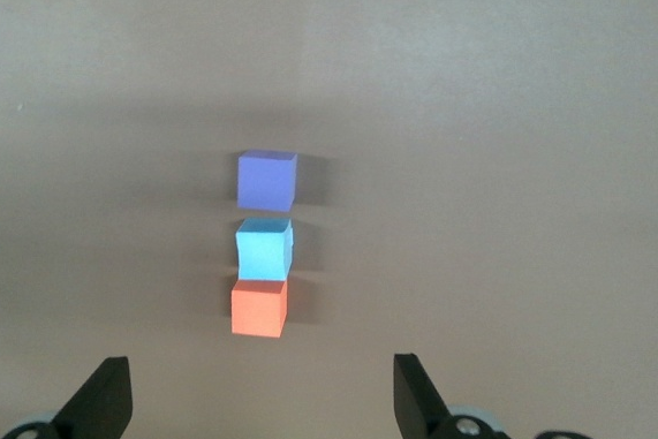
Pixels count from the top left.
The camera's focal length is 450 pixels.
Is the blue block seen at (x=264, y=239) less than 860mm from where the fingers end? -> Yes.
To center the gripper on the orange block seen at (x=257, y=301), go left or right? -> Left.
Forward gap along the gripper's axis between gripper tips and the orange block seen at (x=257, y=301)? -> 380mm.
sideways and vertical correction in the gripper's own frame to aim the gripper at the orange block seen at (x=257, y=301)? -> Left 29mm, down 111mm.
